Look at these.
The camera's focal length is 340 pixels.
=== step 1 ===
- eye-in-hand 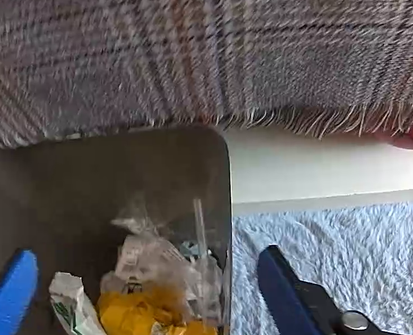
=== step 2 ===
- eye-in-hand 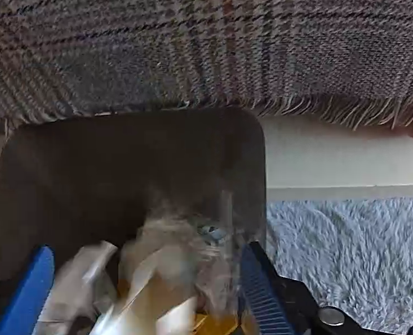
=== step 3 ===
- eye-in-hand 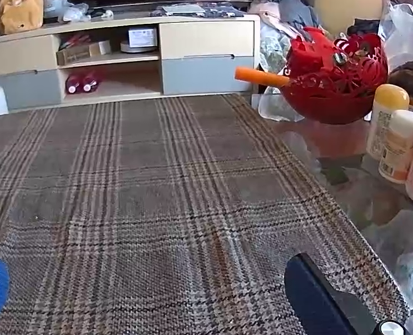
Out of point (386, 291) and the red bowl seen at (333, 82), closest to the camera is point (386, 291).
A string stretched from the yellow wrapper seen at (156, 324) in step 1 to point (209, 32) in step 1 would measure 146 mm.
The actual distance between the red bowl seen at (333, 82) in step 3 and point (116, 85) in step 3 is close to 1433 mm.
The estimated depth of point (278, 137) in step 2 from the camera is 370 mm.
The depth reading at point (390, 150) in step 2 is 357 mm.
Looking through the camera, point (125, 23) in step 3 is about 1442 mm away.
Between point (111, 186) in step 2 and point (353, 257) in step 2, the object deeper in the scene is point (353, 257) in step 2.
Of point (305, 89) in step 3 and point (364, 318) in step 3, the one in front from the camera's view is point (364, 318) in step 3.
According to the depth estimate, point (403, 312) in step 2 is 339 mm from the camera.
